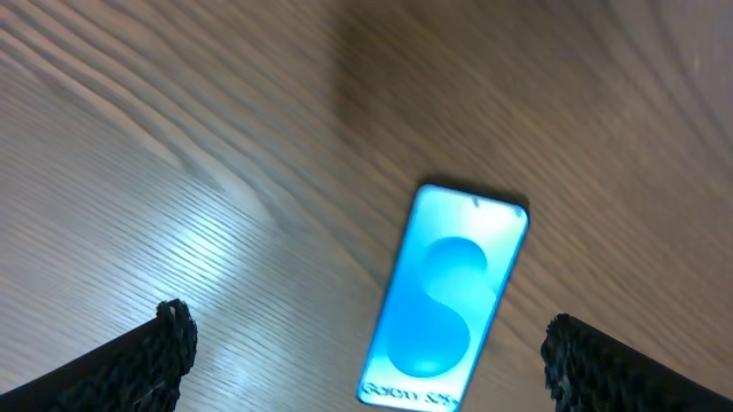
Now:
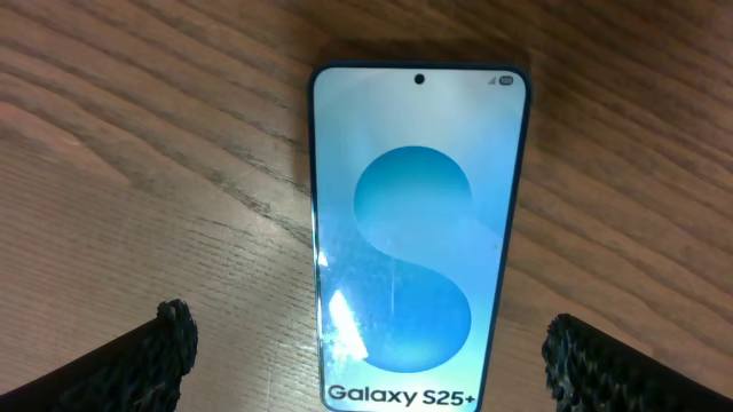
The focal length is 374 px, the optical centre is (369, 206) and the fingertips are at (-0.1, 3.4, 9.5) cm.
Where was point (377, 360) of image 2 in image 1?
[402, 366]
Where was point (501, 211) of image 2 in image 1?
[500, 282]
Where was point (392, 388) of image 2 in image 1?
[406, 388]
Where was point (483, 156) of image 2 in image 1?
[498, 250]
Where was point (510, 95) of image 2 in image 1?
[518, 221]
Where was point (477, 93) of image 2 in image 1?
[503, 217]
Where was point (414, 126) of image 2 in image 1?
[466, 227]
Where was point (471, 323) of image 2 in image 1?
[468, 347]
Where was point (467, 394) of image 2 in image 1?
[453, 397]
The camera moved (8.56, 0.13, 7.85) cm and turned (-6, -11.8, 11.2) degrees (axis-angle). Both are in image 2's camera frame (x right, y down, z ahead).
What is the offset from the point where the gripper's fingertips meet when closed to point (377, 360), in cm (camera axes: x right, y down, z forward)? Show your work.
Match in image 1: (402, 366)
Lens distortion: small
Corrected for the turn = (402, 366) rotated by (6, 11.8, -11.2) degrees = (507, 311)
Disparity in x = 507 - 377 = 130 px
Pixels from centre = 507 - 369 = 138 px
Depth = (focal length × move right - pixels from centre × move ahead) / disparity = (374 × 8.56 - 138 × 7.85) / 130 = (3201.44 - 1083.3) / 130 = 2118.14 / 130 = 16.3 cm
Right of the camera = (x - centre x) × depth / focal length = (377 - 369) × 16.3 / 374 = 0.3 cm
Down from the camera = (y - centre y) × depth / focal length = (360 - 206) × 16.3 / 374 = 6.7 cm
Offset = (right, down, depth) - fingertips = (0.3, 6.7, 16.3) - (-0.1, 3.4, 9.5) = (0.4, 3.3, 6.8) cm
Between the fingers? no
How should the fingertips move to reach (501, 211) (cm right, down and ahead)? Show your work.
Match in image 1: (500, 282)
Lens distortion: small
Corrected for the turn = (500, 282) rotated by (6, 11.8, -11.2) degrees = (602, 211)
Disparity in x = 602 - 501 = 101 px
Pixels from centre = 602 - 369 = 233 px
Depth = (focal length × move right - pixels from centre × move ahead) / disparity = (374 × 8.56 - 233 × 7.85) / 101 = (3201.44 - 1829.05) / 101 = 1372.39 / 101 = 13.6 cm
Right of the camera = (x - centre x) × depth / focal length = (501 - 369) × 13.6 / 374 = 4.8 cm
Down from the camera = (y - centre y) × depth / focal length = (211 - 206) × 13.6 / 374 = 0.2 cm
Offset = (right, down, depth) - fingertips = (4.8, 0.2, 13.6) - (-0.1, 3.4, 9.5) = (4.9, -3.2, 4.1) cm
Between the fingers? no
